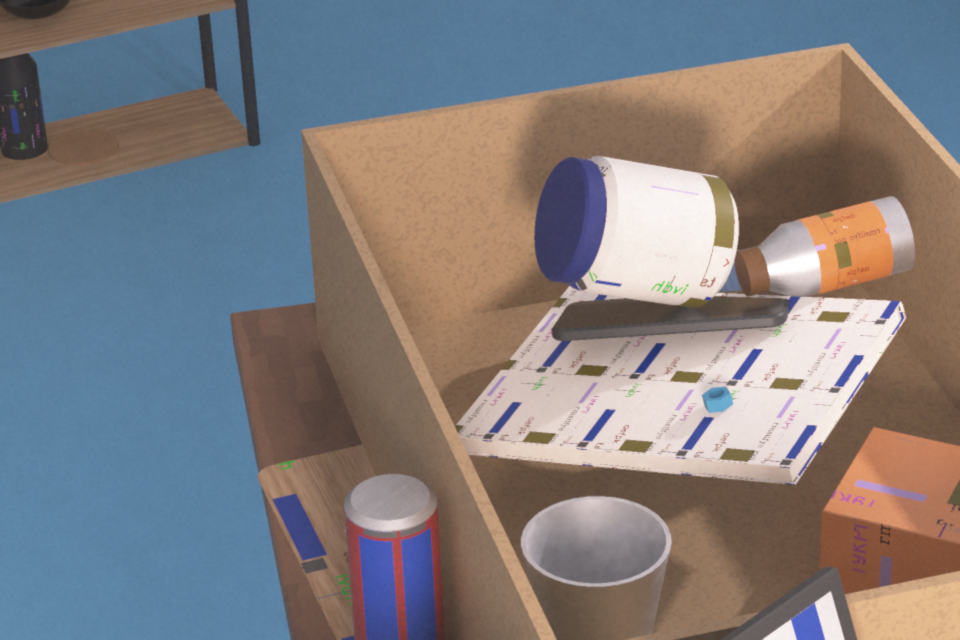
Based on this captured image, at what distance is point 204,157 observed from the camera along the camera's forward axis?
3.48m

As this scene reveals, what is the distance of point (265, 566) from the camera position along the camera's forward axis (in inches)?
107.08

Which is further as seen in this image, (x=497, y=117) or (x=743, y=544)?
(x=497, y=117)

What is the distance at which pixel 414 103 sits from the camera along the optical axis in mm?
3595

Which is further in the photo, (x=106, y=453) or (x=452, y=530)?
(x=106, y=453)

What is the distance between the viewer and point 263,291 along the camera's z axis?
3.19 meters

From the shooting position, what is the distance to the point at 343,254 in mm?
1715

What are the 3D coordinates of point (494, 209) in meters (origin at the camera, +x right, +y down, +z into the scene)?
(0.010, -0.078, 1.864)

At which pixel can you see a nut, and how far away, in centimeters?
[717,399], 159.3 centimeters

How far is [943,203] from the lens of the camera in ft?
5.71

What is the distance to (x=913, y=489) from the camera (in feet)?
5.21

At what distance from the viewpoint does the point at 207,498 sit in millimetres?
2826

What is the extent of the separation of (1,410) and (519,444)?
4.789 ft

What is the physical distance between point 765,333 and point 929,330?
19.5cm

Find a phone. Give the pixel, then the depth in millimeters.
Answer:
(667, 317), 1673 millimeters

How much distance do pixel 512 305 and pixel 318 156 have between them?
21.9 cm

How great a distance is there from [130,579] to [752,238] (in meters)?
1.01

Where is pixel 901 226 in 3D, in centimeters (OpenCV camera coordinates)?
(26.8, -5.9, 167.3)

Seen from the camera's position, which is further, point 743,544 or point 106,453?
point 106,453
